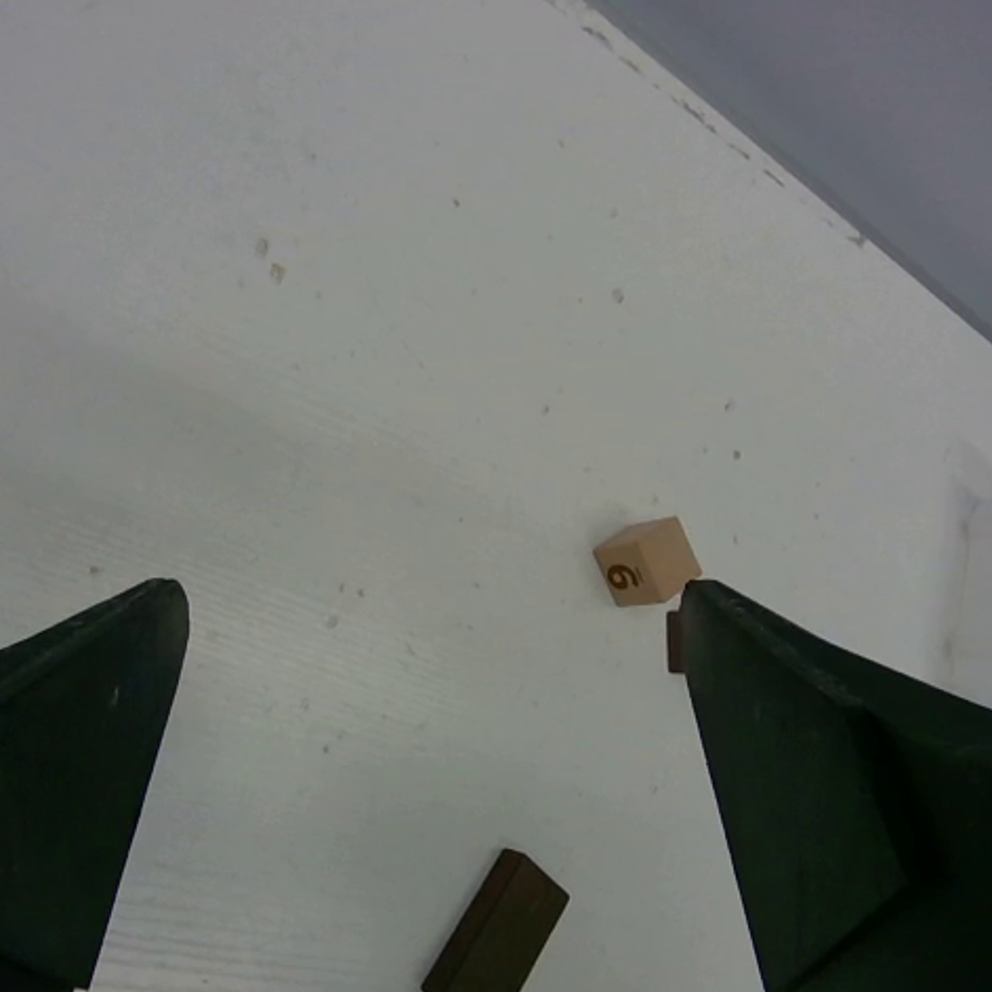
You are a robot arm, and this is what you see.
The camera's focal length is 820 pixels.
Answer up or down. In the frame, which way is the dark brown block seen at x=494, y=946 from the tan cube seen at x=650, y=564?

down

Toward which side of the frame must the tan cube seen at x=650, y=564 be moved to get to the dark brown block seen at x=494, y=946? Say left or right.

left

